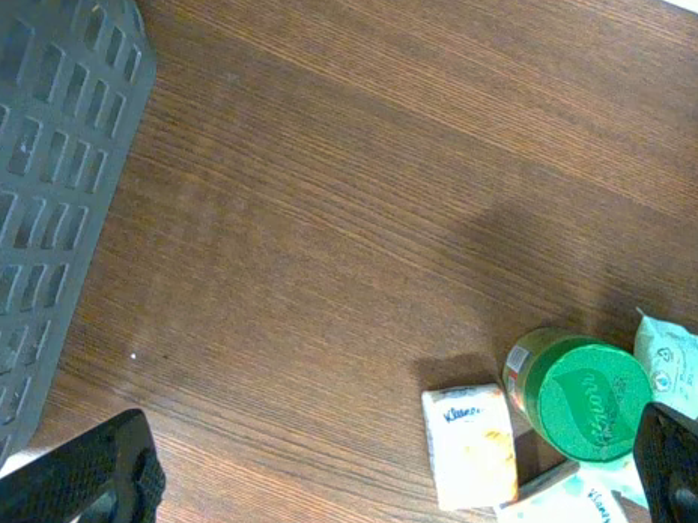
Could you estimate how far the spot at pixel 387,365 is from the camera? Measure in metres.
It's 0.348 m away.
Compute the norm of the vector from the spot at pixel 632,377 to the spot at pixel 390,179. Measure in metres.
About 0.202 m.
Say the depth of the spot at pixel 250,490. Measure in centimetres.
The depth is 35.3 cm.
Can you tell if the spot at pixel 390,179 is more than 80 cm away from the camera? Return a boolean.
False
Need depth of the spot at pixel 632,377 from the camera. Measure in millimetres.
Depth: 254 mm.
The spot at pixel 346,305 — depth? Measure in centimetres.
Maybe 35.2 cm.
